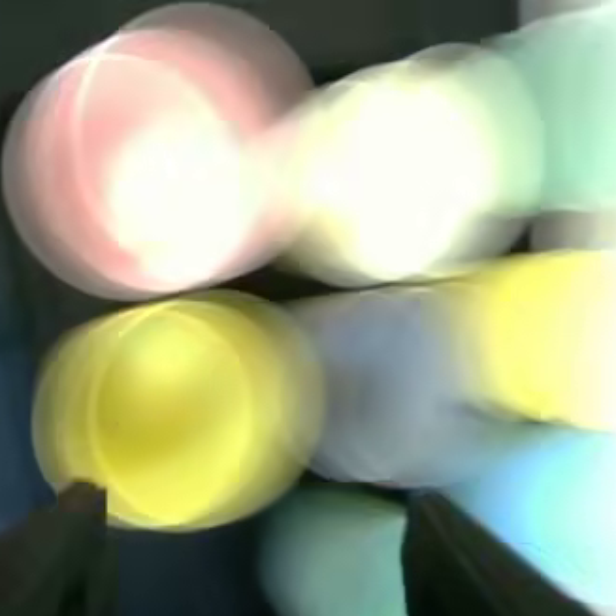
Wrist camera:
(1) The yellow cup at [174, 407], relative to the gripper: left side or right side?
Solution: left
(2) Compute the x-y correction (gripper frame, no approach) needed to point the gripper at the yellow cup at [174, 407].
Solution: 24mm to the left / 38mm down
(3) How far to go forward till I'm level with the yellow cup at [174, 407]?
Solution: 103mm
